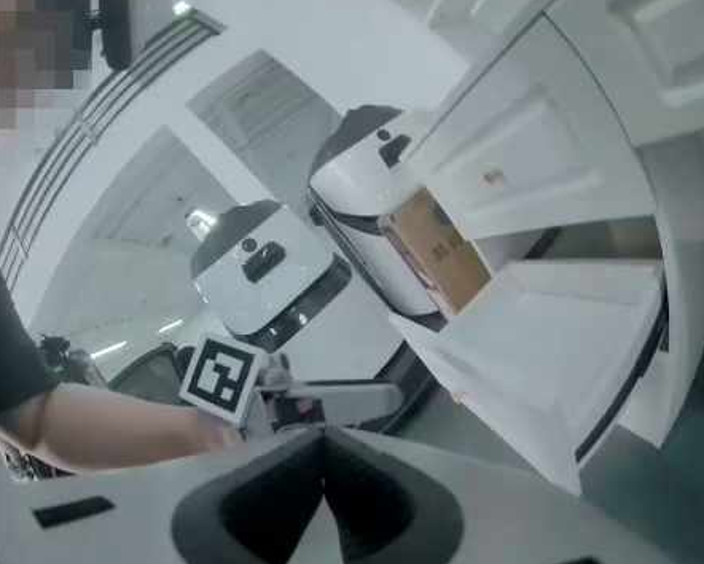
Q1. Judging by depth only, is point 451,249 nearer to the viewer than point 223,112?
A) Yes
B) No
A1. A) Yes

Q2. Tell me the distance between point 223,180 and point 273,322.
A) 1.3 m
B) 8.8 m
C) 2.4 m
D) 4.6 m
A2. A) 1.3 m

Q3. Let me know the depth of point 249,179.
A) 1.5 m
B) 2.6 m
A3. A) 1.5 m

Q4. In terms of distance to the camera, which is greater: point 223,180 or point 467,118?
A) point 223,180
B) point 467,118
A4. A) point 223,180

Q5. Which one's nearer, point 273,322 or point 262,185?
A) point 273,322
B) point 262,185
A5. A) point 273,322

